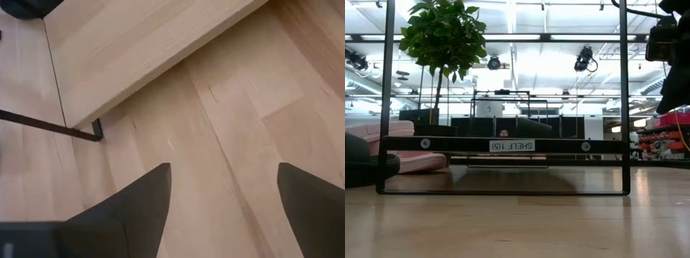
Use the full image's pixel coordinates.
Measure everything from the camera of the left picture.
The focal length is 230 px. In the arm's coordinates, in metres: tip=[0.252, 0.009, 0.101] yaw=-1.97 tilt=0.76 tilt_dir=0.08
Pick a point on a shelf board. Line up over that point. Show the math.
Shelf board: at (121, 49)
Going straight down, the gripper lands at: (269, 186)
Error right in the picture ~ -0.138 m
Error up in the picture ~ 0.146 m
Picture right, in the arm's axes = (cos(yaw), sin(yaw)) = (cos(-1.97), sin(-1.97)) = (-0.389, -0.921)
Picture up, in the arm's axes = (-sin(yaw), cos(yaw)) = (0.921, -0.389)
Move = error right * picture right + error up * picture up = -0.138 * (-0.389, -0.921) + 0.146 * (0.921, -0.389) = (0.188, 0.070) m
Goal = tip + move = (0.252, 0.009) + (0.188, 0.070) = (0.440, 0.079) m
Distance to move = sqrt(0.188**2 + 0.070**2) = 0.201 m
Already lined up (within 0.02 m)? 0.201 >= 0.02, so no
